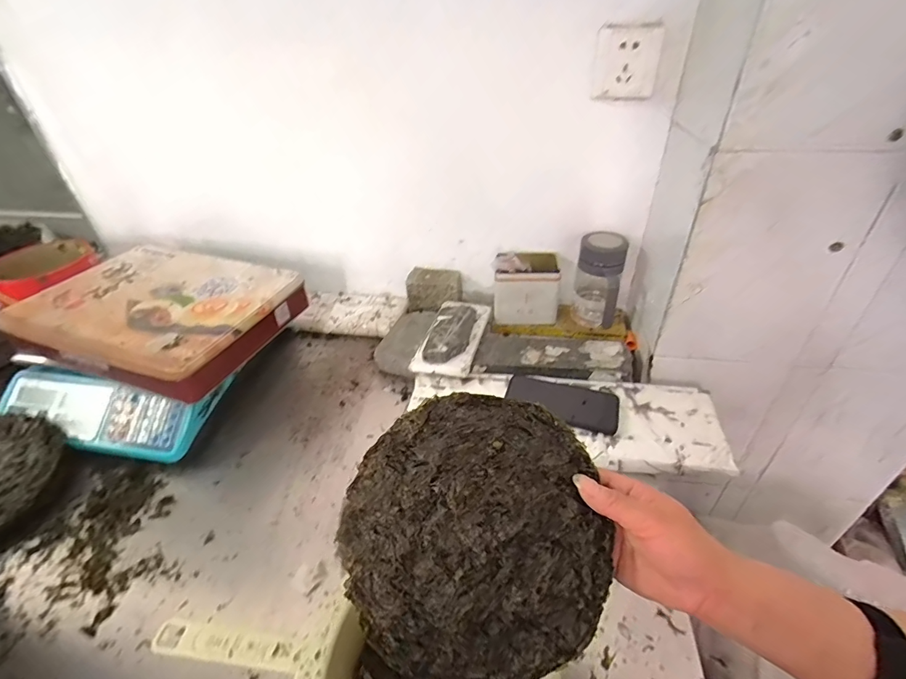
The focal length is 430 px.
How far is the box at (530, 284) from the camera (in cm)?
80.4
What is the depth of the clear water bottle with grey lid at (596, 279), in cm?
75.6
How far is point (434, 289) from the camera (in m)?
0.83
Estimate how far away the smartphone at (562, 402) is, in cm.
65.1
